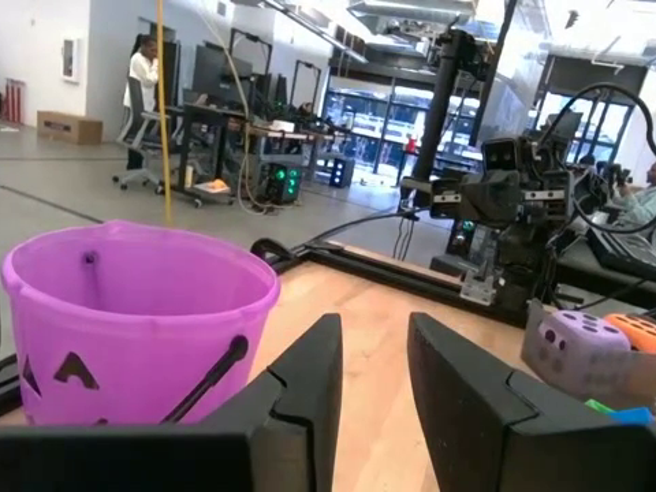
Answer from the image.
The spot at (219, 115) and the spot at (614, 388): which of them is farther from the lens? The spot at (219, 115)
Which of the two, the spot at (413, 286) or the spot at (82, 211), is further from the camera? The spot at (82, 211)
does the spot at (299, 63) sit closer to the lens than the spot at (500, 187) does No
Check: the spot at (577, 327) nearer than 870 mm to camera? Yes
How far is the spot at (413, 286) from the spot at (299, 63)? 5316 mm
